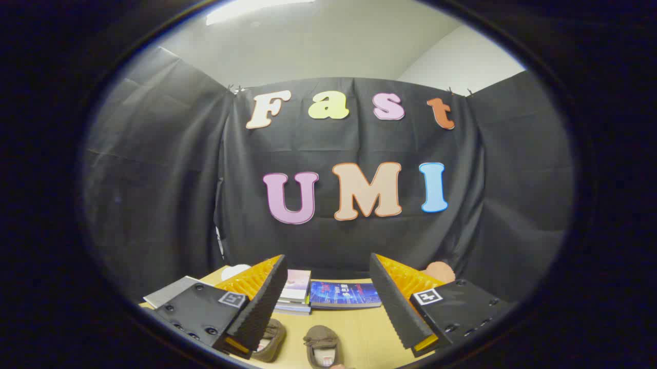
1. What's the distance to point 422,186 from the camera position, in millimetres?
847 mm.
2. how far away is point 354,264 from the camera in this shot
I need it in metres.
0.839 m.
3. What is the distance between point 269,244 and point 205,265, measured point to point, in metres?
0.464 m.
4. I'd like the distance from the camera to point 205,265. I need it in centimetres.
67.7 cm.
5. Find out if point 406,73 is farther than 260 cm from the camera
No.
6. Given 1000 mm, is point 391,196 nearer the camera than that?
Yes.
